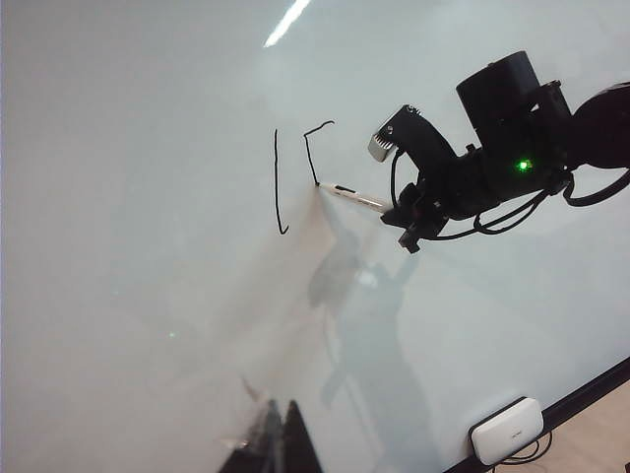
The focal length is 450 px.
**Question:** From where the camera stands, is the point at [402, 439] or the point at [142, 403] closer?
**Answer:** the point at [142, 403]

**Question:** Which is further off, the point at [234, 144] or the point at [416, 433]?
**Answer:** the point at [416, 433]

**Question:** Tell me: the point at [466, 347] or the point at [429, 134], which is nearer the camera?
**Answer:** the point at [429, 134]

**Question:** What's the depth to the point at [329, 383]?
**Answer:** approximately 0.619 meters

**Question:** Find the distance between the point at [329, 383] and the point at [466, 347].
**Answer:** approximately 0.227 meters

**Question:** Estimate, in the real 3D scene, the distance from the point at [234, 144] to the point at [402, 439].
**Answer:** approximately 0.489 meters

